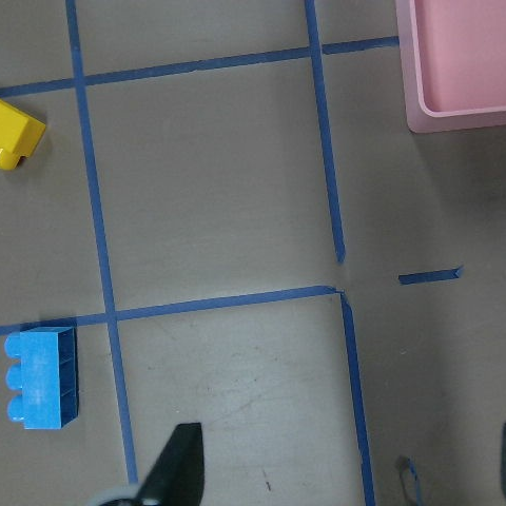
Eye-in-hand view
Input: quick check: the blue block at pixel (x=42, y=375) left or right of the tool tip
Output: Left.
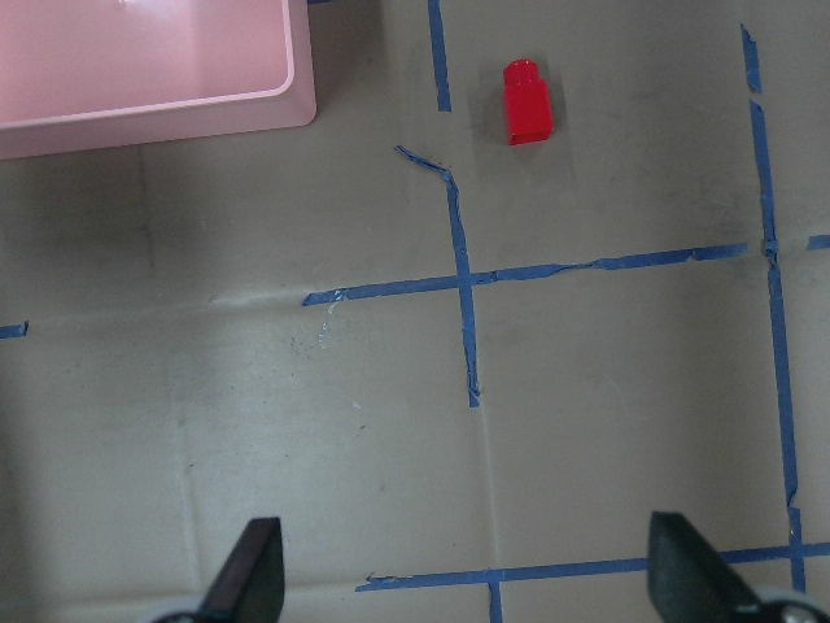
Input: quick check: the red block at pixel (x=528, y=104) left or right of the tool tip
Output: Right.
